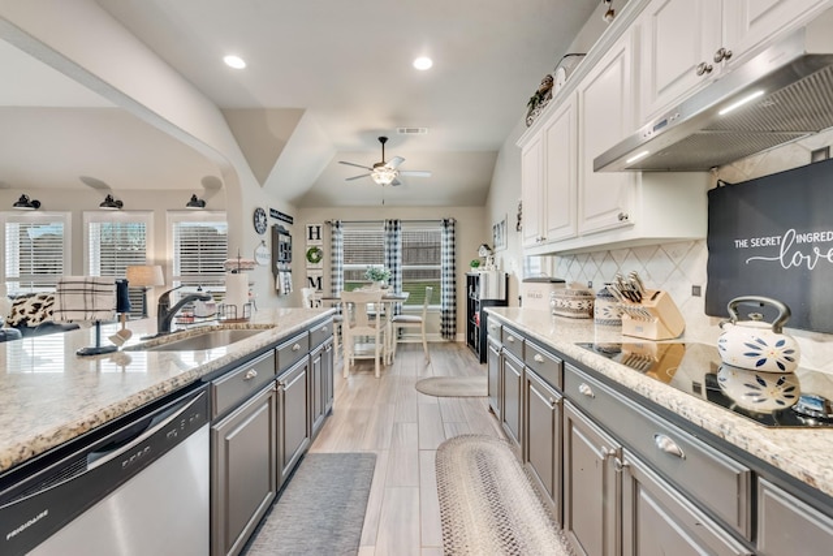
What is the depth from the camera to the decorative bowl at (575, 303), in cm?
218.4
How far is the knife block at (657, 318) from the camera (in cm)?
153.7
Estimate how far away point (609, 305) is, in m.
1.834
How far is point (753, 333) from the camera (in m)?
0.984
